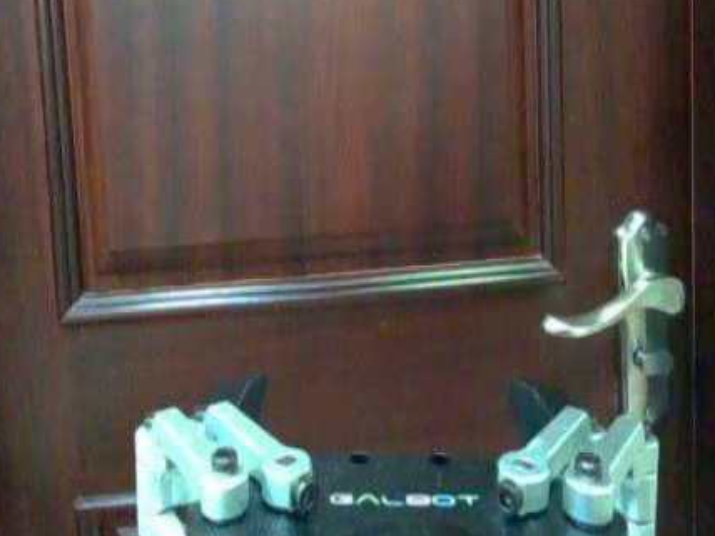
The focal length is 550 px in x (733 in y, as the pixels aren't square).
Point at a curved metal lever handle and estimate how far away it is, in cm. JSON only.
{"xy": [655, 293], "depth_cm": 43.2}
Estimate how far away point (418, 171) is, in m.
0.472
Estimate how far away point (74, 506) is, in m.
0.478
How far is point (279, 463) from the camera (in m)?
0.139
